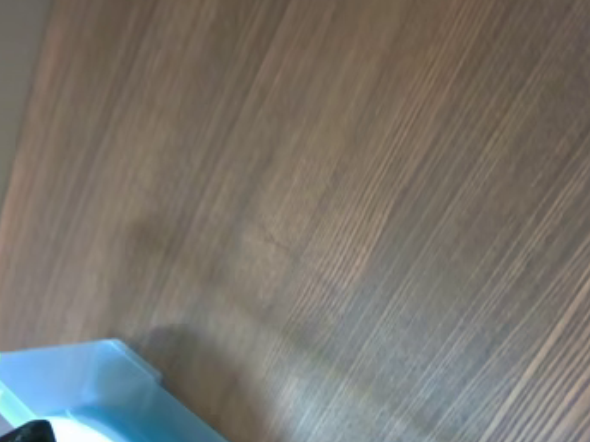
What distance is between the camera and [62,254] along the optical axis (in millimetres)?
541

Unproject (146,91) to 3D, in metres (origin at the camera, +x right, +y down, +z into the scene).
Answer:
(-0.121, -0.106, 0.474)

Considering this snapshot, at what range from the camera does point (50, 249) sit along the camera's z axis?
0.551m

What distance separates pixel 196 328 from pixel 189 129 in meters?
0.158

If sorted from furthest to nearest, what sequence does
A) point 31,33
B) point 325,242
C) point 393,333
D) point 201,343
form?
point 31,33
point 201,343
point 325,242
point 393,333

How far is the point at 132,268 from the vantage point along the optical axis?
1.604 feet

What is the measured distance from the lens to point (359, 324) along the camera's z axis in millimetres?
371

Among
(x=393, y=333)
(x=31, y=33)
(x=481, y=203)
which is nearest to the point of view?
(x=481, y=203)

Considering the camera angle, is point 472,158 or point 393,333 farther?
point 393,333

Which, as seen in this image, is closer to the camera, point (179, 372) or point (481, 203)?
point (481, 203)

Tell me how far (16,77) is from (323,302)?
376mm

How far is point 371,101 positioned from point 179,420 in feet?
0.956

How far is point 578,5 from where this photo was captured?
0.962 ft

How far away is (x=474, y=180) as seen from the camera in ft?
1.071

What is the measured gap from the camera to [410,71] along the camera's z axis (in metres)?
0.347

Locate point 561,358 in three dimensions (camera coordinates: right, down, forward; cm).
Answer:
(15.2, 7.8, 30.1)

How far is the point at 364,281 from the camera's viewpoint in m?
0.368

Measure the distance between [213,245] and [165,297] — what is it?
69 mm

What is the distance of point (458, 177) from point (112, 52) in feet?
1.061

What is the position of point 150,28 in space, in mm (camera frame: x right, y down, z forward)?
(-116, -156, 469)

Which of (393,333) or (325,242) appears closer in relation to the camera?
(393,333)

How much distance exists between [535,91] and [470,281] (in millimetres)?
116

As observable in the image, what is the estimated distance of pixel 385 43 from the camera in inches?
14.02
